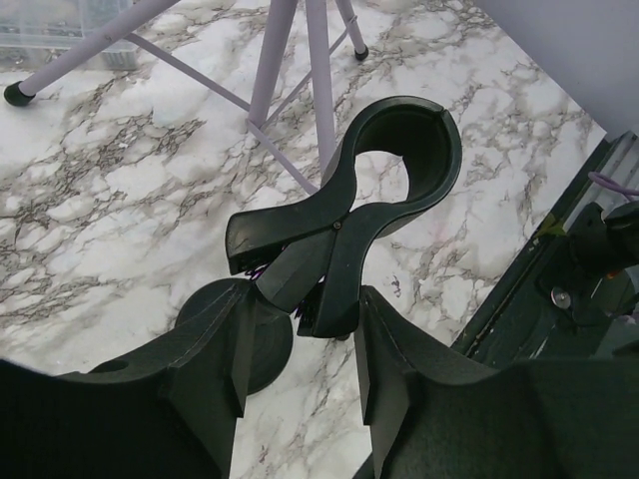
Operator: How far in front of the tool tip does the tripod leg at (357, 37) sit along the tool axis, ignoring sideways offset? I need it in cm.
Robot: approximately 42.1 cm
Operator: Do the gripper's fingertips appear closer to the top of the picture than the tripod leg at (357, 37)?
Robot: no
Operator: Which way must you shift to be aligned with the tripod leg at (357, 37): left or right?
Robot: right
